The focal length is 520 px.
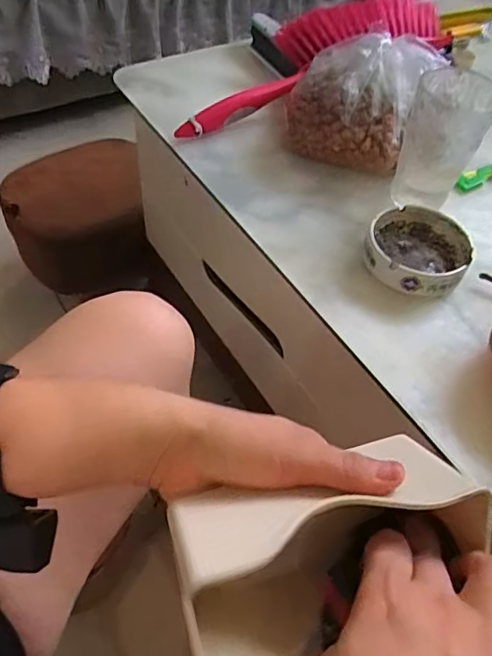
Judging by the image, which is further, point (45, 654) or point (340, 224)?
point (340, 224)

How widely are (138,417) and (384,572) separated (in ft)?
0.451

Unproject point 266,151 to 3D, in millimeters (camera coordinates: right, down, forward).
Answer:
(25, -212, 632)

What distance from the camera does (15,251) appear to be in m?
1.073

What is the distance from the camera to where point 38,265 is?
88.3cm

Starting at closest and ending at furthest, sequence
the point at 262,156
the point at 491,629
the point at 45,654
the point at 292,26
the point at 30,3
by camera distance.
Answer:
the point at 491,629 → the point at 45,654 → the point at 262,156 → the point at 292,26 → the point at 30,3

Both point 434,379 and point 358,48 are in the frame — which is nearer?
point 434,379

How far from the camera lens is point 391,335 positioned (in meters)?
0.474

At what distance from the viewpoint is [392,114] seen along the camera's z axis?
1.849 ft

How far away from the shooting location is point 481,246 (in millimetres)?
552

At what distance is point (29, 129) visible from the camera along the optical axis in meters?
1.367

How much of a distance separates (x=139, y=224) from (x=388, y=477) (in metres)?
0.758

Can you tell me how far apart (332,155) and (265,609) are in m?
0.471

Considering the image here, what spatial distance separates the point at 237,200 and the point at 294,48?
11.37 inches

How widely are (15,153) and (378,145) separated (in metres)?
1.049

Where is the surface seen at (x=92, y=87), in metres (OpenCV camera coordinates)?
(-0.382, -0.597, 1.303)

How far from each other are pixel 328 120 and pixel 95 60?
89.4 centimetres

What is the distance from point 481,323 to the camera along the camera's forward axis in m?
0.494

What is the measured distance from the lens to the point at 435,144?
49.8 centimetres

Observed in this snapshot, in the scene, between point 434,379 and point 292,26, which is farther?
point 292,26

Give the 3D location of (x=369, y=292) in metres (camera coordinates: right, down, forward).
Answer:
(0.122, -0.035, 0.517)

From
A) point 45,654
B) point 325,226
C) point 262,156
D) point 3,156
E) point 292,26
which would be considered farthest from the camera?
point 3,156

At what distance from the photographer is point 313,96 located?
1.893 feet
